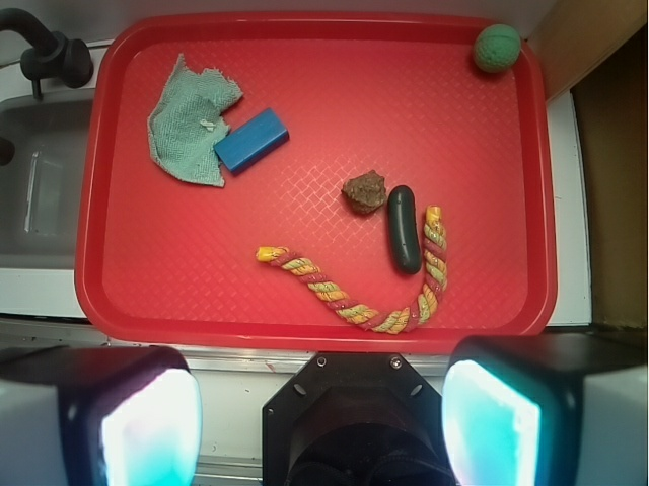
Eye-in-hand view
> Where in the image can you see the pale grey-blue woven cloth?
(189, 123)
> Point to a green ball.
(496, 48)
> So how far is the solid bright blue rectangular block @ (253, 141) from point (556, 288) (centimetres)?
around 29.0 centimetres
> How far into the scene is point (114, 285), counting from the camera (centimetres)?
around 29.6 centimetres
